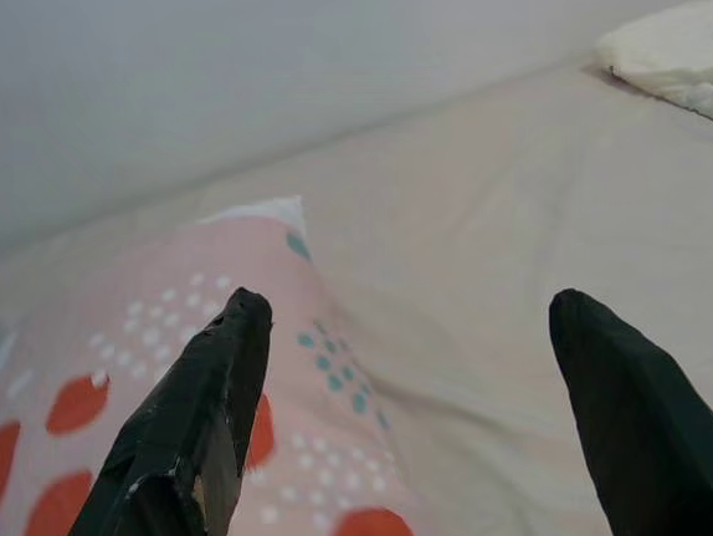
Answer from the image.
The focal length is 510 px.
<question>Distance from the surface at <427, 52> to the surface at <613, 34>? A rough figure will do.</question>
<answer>0.33m</answer>
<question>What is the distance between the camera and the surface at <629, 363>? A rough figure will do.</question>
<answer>0.08m</answer>
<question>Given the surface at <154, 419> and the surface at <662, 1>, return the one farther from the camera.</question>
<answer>The surface at <662, 1></answer>
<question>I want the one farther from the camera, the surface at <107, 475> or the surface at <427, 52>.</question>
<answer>The surface at <427, 52></answer>
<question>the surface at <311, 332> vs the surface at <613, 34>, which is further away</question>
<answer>The surface at <613, 34></answer>
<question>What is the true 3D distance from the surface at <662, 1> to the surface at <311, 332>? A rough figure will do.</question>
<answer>0.98m</answer>
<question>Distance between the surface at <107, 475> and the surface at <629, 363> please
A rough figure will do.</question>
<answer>0.07m</answer>
